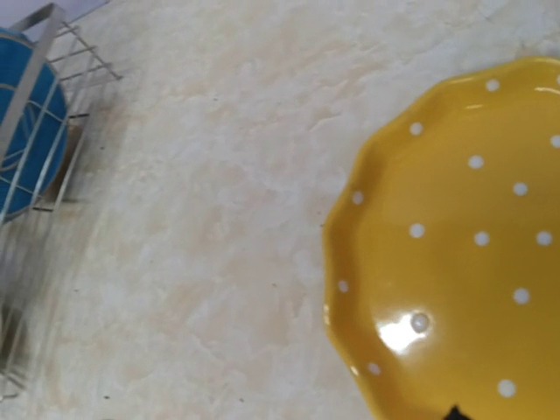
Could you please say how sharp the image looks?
Slightly soft and blurry.

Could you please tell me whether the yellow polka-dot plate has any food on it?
No food can be seen on the visible part of the yellow plate.

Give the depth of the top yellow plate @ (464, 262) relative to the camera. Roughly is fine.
~196 millimeters

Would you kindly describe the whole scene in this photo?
A yellow plate with white polka dots and a wavy rim sits on the right, on a pale, marbled surface. On the left, a metal wire rack holds a round blue item that looks like a plate, and both are cut off by the edge of the photo.

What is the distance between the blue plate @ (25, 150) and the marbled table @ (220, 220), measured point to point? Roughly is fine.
~219 millimeters

